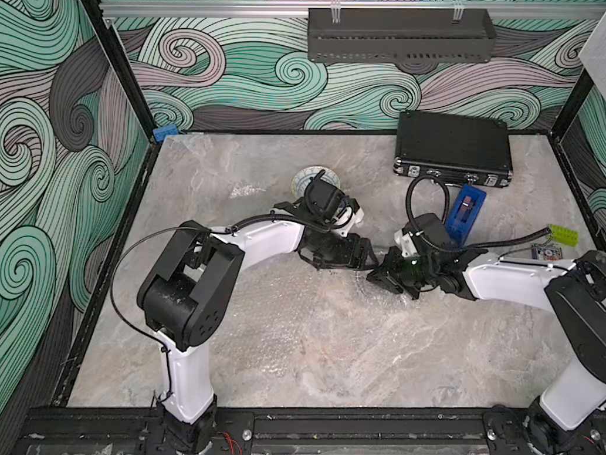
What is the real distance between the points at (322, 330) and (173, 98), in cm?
75.1
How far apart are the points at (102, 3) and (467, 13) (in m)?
0.827
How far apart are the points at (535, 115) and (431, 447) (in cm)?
91.3
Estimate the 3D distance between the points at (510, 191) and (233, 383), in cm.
78.9
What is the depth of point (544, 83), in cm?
116.6
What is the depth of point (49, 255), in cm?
84.7
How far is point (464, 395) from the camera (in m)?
0.796
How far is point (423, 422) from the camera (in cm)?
77.2
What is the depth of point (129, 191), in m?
1.164
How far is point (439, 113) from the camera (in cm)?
122.9
